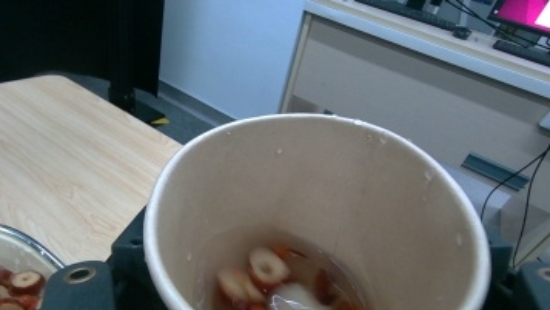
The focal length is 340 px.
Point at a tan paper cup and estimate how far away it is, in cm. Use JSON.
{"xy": [318, 238], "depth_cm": 12.9}
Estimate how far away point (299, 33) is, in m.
1.40
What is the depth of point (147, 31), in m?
1.46
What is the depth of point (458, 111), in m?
1.22
